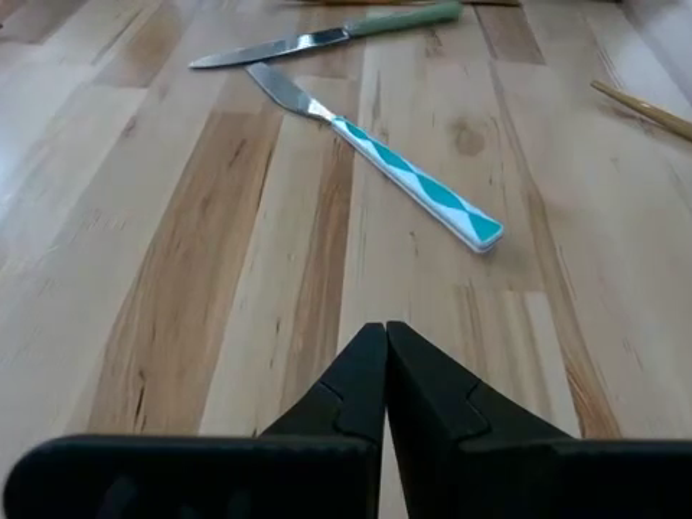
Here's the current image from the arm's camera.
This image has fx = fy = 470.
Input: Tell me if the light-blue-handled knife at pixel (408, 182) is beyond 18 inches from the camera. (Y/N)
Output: N
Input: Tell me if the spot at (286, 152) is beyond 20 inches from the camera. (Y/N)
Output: N
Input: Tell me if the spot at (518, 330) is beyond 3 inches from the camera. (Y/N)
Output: Y
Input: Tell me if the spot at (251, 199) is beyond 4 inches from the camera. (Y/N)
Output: Y
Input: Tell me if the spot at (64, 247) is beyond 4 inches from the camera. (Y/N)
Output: Y
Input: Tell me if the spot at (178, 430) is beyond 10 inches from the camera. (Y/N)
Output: N
